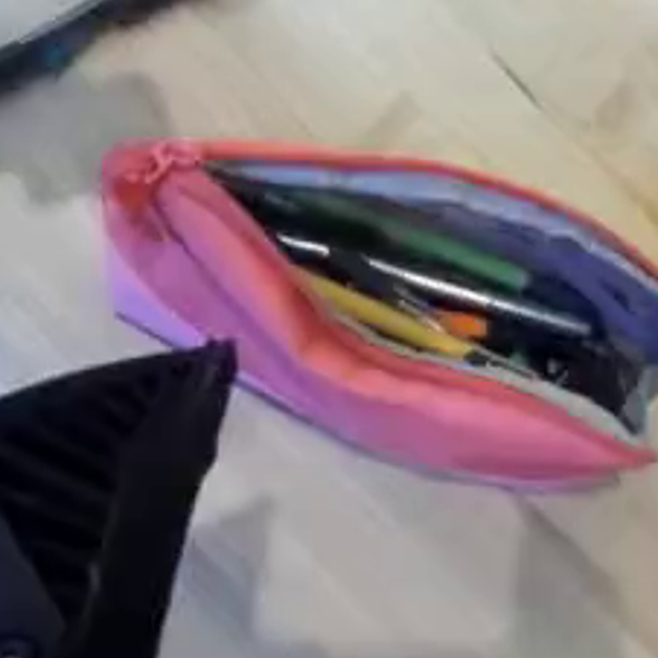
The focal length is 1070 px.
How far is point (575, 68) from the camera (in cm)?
49.8
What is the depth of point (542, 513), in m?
0.44
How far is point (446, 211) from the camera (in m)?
0.37
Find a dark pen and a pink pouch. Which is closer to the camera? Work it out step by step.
Dark pen: at (27, 59), depth ~ 43.3 cm
Pink pouch: at (467, 420), depth ~ 36.7 cm
Depths: 36.7 < 43.3
Closer: pink pouch
